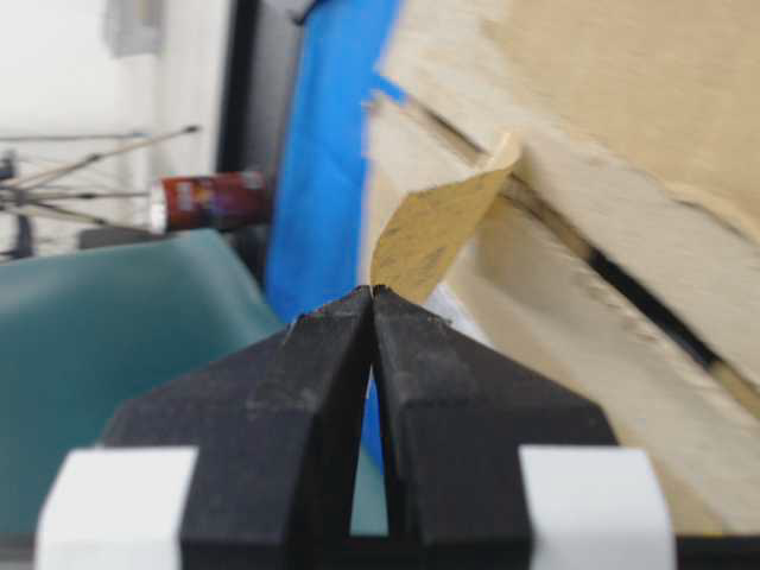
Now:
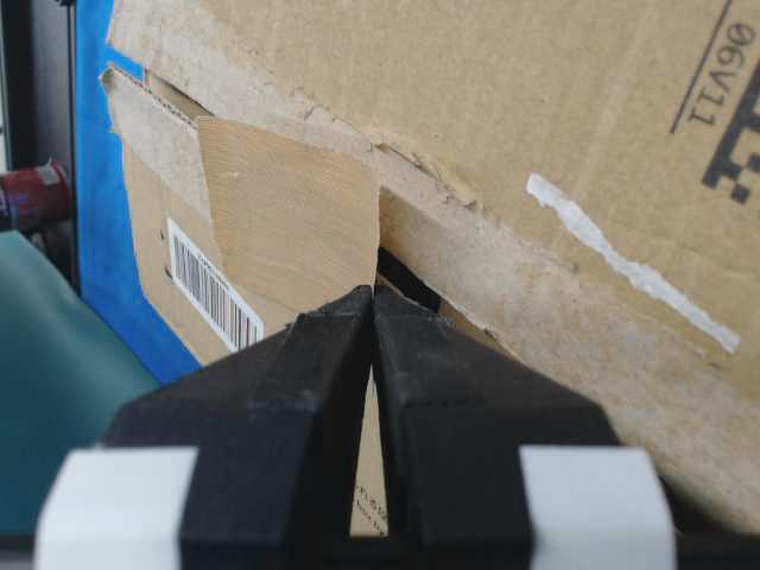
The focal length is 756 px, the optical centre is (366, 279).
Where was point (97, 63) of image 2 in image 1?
[324, 84]
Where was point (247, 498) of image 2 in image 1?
on the gripper
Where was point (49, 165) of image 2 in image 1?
[256, 171]
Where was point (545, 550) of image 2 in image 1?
on the gripper
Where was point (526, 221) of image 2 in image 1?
out of view
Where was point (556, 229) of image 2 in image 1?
out of view
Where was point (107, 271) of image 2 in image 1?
[296, 277]
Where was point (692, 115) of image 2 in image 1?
out of view
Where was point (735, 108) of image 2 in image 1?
out of view
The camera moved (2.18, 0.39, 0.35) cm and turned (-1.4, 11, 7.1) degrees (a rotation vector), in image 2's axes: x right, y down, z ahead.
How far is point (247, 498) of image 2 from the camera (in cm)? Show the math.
Same point in image 1: it moves with the camera, so can't triangulate
Depth: about 6.4 cm
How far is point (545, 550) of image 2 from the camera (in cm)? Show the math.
Same point in image 1: it moves with the camera, so can't triangulate
Depth: about 6.2 cm
